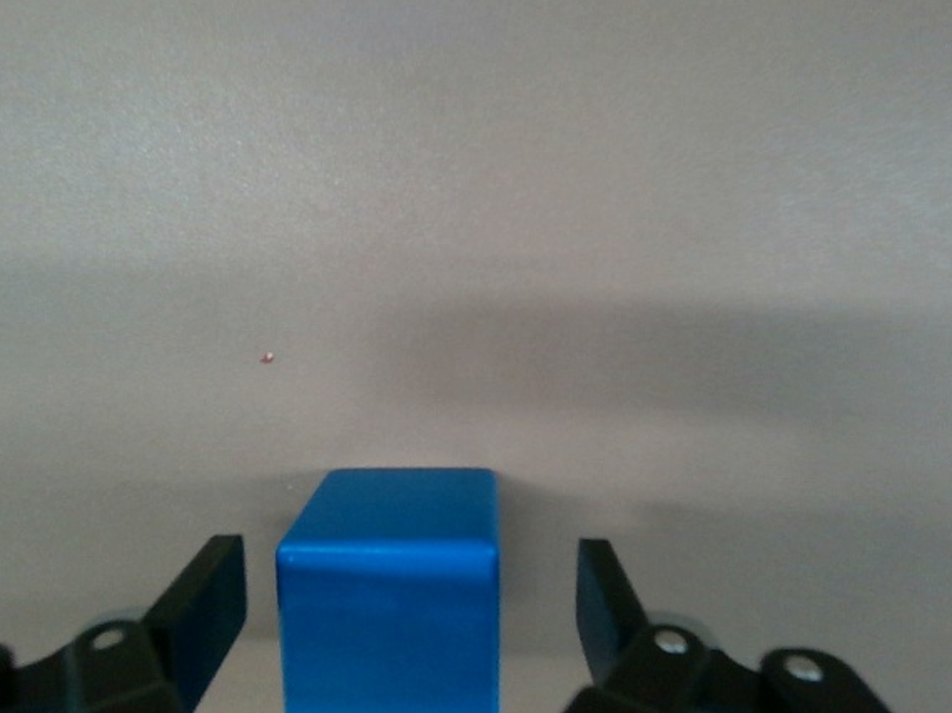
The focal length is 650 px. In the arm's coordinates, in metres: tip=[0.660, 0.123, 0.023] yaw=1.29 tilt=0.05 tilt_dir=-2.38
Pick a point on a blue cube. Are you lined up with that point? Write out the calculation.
Blue cube: at (391, 600)
Where the gripper would land: (417, 561)
Offset right in the picture: about -0.003 m
Offset up in the picture: about 0.000 m
Picture right, in the arm's axes = (cos(yaw), sin(yaw)) = (cos(1.29), sin(1.29)) = (0.277, 0.961)
Picture up, in the arm's axes = (-sin(yaw), cos(yaw)) = (-0.961, 0.277)
Move = offset right * picture right + offset up * picture up = -0.003 * (0.277, 0.961) + 0.000 * (-0.961, 0.277) = (-0.001, -0.003) m
Goal = tip + move = (0.660, 0.123) + (-0.001, -0.003) = (0.659, 0.120) m
Distance to move = sqrt((-0.001)^2 + (-0.003)^2) = 0.003 m
Lined up (within 0.02 m)? 0.003 < 0.02, so yes
